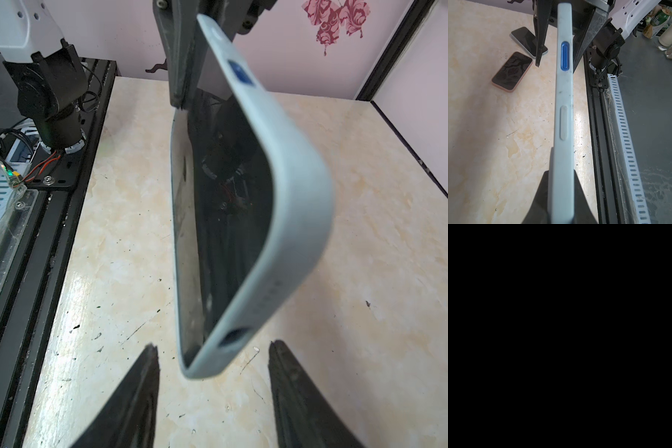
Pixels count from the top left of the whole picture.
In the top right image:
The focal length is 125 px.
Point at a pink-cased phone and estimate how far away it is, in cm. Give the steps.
Location: (512, 71)
Edge pixels: (503, 65), (521, 78)
Size in pixels = √((521 − 503)² + (78 − 65)²) = 22 px
Physical size ≈ 7.5 cm
Depth = focal length × physical size / size in pixels = 125 × 7.5 / 22 = 42.6 cm
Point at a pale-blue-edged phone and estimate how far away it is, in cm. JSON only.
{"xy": [523, 37], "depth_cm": 48.2}
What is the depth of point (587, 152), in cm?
34.9
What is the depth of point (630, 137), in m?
0.39
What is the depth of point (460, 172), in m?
0.28
